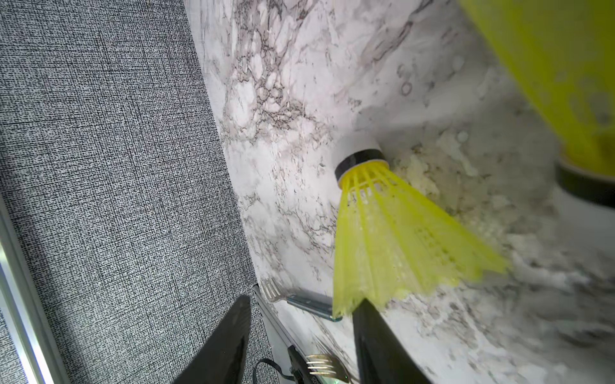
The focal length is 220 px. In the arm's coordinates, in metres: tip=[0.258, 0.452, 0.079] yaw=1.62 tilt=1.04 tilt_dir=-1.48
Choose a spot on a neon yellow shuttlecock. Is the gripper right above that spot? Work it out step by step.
Neon yellow shuttlecock: at (549, 39)
Spot straight below the gripper: (398, 252)
Offset right in the picture ≈ 0.026 m
Offset up in the picture ≈ 0.096 m
Picture right, in the arm's axes = (cos(yaw), sin(yaw)) = (cos(1.62), sin(1.62)) = (-0.049, 0.999)
Picture up, in the arm's axes = (-sin(yaw), cos(yaw)) = (-0.999, -0.049)
Move = offset right × picture right + offset up × picture up = 0.026 × (-0.049, 0.999) + 0.096 × (-0.999, -0.049) = (-0.097, 0.021) m
Goal = tip + move = (0.258, 0.452) + (-0.097, 0.021) = (0.161, 0.473) m
Distance to move = √((-0.097)² + 0.021²) = 0.099 m
Lined up (within 0.02 m)? 0.099 ≥ 0.02, so no
